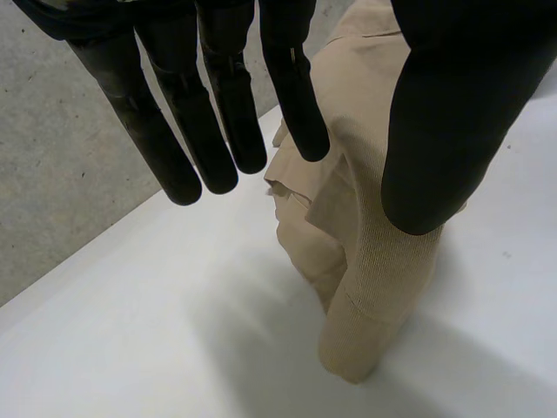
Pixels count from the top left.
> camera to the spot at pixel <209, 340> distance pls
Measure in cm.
30.7 centimeters
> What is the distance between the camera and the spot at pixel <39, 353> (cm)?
39.4 centimeters
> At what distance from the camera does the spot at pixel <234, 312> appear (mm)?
323 millimeters
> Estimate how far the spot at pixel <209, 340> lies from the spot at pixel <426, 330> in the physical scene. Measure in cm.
18.2 centimeters
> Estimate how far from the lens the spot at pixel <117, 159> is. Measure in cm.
61.2 centimeters
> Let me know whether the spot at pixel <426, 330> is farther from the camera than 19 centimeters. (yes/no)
Yes
